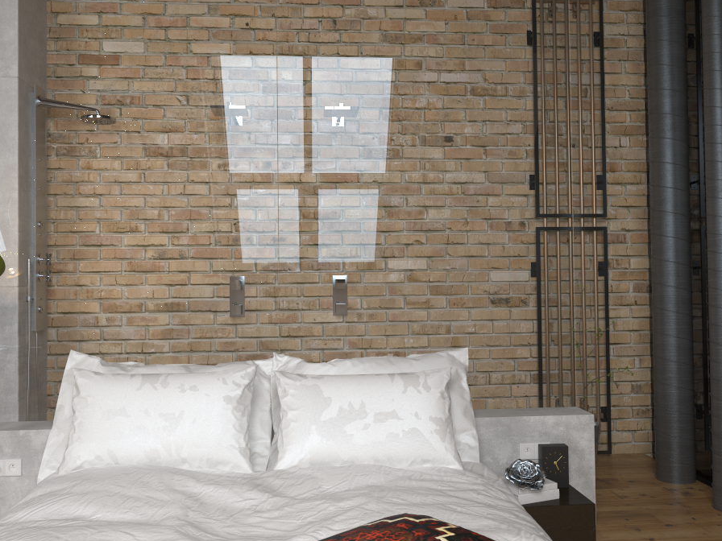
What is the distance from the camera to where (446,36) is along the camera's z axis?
3.40 metres

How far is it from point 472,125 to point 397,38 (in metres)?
0.55

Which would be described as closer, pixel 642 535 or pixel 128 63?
pixel 642 535

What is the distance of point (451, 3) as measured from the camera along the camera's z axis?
3407 millimetres

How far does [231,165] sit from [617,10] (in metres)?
2.83

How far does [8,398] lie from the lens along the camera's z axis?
322 centimetres

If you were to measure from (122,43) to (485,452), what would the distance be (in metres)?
2.48

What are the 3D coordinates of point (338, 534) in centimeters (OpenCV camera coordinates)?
(-5, 61, 164)

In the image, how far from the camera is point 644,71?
180 inches

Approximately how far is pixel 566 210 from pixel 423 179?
0.71m

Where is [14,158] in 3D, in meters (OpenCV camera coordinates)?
(-1.56, -0.50, 3.24)

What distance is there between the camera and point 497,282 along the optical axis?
3397 millimetres

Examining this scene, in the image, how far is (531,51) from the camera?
343 cm

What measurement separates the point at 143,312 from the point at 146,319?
31 millimetres

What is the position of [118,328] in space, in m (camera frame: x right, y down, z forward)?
(-1.10, 0.26, 3.26)

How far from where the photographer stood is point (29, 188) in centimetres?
324

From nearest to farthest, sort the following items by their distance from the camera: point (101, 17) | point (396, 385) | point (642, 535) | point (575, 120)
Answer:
1. point (396, 385)
2. point (642, 535)
3. point (101, 17)
4. point (575, 120)

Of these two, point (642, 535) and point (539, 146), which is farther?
point (539, 146)

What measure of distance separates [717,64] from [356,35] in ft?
5.65

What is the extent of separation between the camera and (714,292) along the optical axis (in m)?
3.39

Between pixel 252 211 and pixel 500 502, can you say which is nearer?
pixel 500 502

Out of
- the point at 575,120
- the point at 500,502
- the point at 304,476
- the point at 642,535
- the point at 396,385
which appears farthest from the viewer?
the point at 575,120

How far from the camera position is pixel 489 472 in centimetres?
281
